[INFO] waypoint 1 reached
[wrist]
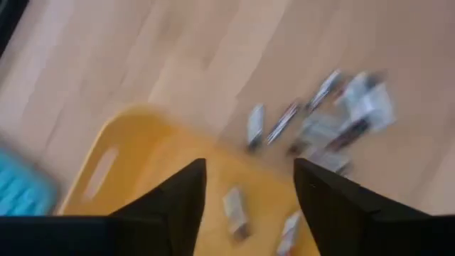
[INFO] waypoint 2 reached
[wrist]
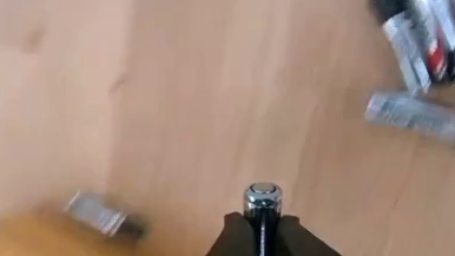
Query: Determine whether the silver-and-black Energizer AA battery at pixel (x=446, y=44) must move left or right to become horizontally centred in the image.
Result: Left.
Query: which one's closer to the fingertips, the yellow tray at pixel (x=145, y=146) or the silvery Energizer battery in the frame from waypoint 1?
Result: The silvery Energizer battery.
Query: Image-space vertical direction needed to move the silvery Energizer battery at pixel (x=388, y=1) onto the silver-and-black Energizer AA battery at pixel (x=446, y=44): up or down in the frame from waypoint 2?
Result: Down.
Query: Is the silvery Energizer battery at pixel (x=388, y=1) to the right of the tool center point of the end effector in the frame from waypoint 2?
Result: Yes.
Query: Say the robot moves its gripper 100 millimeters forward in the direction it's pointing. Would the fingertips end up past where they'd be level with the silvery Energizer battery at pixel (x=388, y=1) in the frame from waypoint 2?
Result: Yes.
